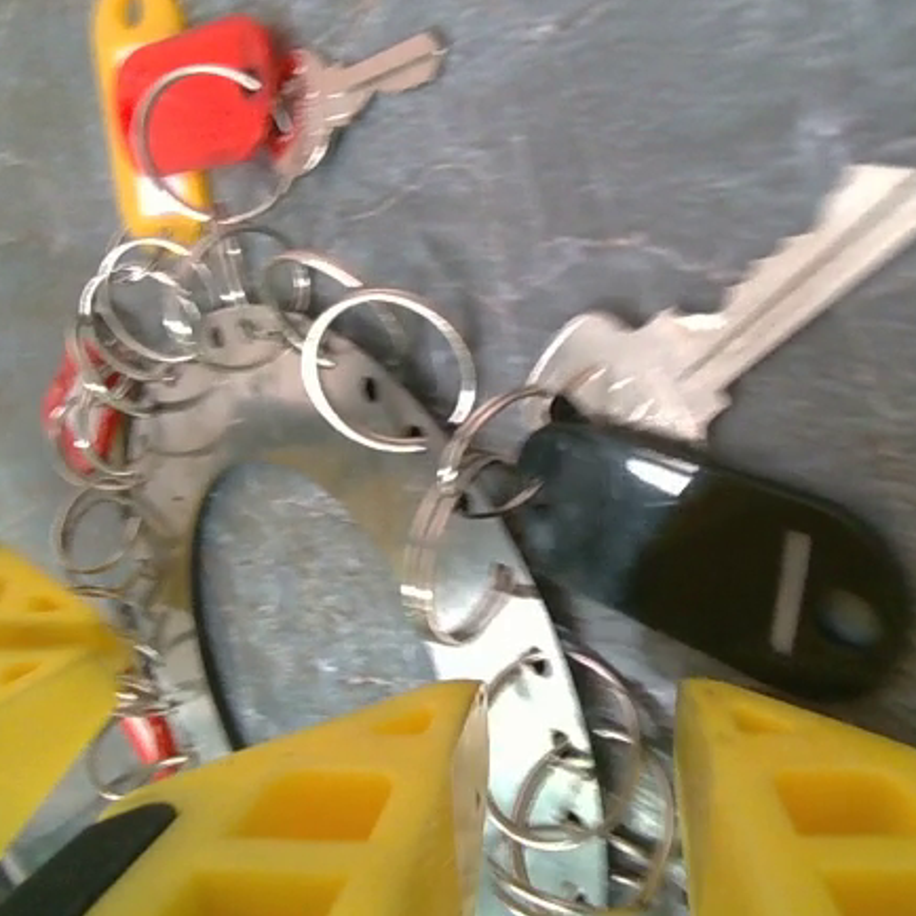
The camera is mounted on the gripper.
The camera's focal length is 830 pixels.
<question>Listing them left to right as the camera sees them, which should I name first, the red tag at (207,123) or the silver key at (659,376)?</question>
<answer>the red tag</answer>
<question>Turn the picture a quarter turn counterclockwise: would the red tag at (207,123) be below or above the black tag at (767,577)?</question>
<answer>below</answer>
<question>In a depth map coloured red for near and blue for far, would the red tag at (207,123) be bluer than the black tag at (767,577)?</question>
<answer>yes</answer>
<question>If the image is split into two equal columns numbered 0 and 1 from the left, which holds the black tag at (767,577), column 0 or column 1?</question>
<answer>column 1</answer>
